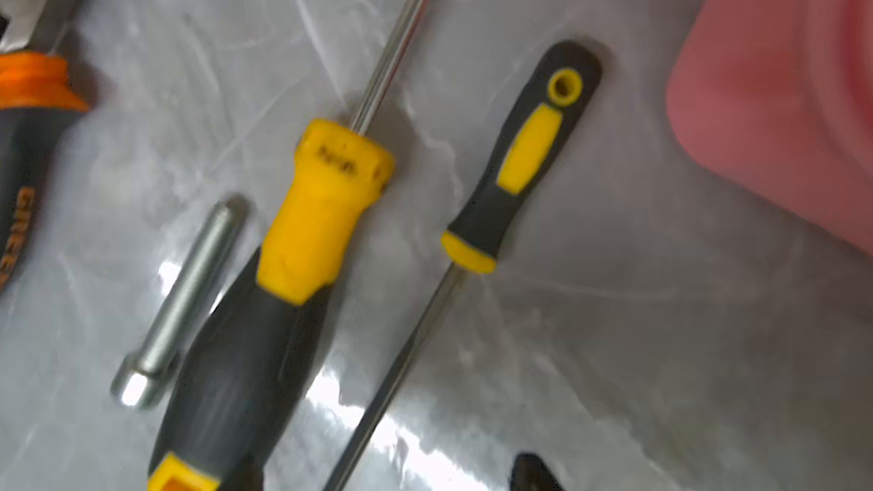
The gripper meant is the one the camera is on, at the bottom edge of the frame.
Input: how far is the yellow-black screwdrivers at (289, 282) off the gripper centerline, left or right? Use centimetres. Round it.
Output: 2 centimetres left
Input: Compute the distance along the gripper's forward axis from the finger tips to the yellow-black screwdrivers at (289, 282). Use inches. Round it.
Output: 2 inches
